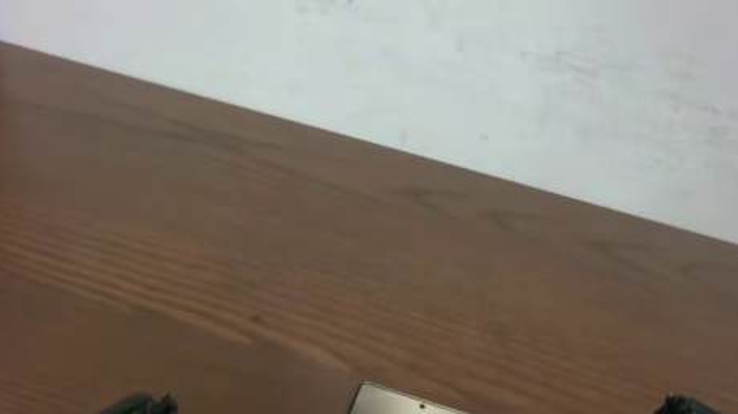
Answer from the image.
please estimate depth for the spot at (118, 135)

51cm

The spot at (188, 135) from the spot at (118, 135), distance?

6cm

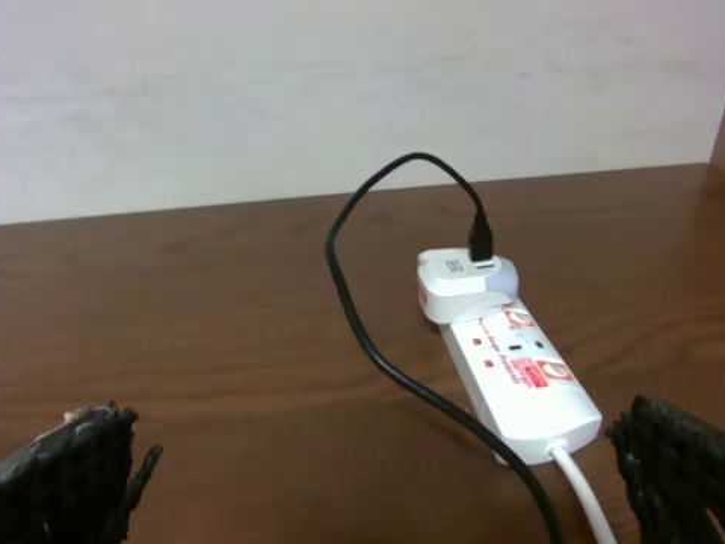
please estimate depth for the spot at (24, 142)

55cm

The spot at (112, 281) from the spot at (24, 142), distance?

22cm

